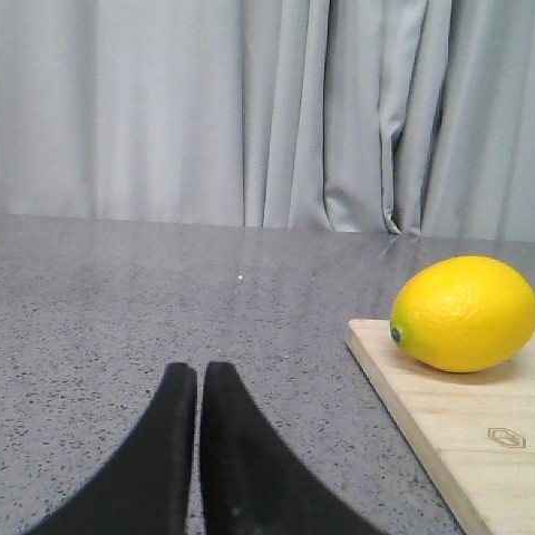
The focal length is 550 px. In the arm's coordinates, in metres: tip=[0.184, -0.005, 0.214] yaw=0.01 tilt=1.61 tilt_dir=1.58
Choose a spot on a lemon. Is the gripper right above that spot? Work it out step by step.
Lemon: at (464, 313)
Spot straight below the gripper: below the image
Offset right in the image ≈ 0.151 m
Offset up in the image ≈ 0.175 m
Image right, in the arm's axes = (cos(yaw), sin(yaw)) = (cos(0.01), sin(0.01)) = (1.000, 0.010)
Image up, in the arm's axes = (-sin(yaw), cos(yaw)) = (-0.010, 1.000)
Move = offset right × image right + offset up × image up = 0.151 × (1.000, 0.010) + 0.175 × (-0.010, 1.000) = (0.149, 0.177) m
Goal = tip + move = (0.184, -0.005) + (0.149, 0.177) = (0.333, 0.172) m
Distance to move = √(0.149² + 0.177²) = 0.231 m
Lined up (within 0.02 m)? 0.231 ≥ 0.02, so no
